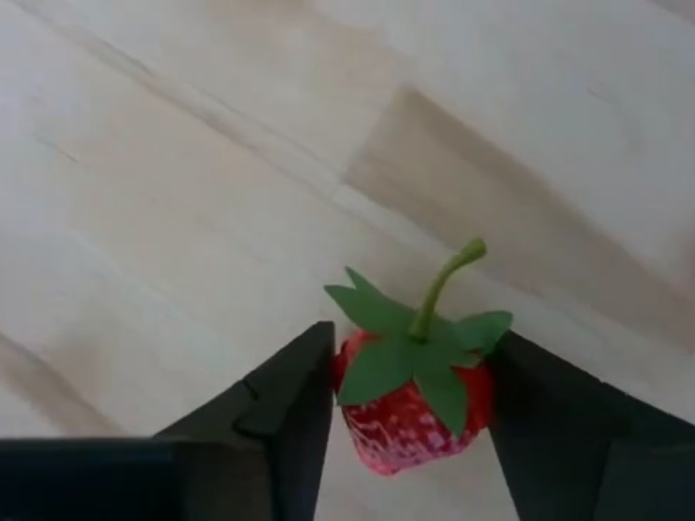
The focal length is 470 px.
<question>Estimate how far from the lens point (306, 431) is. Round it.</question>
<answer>Estimated at 7 centimetres.</answer>
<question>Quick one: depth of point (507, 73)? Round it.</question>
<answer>Point (507, 73) sits about 12 centimetres away.</answer>
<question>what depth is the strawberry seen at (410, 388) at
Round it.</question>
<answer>Depth: 9 centimetres.</answer>
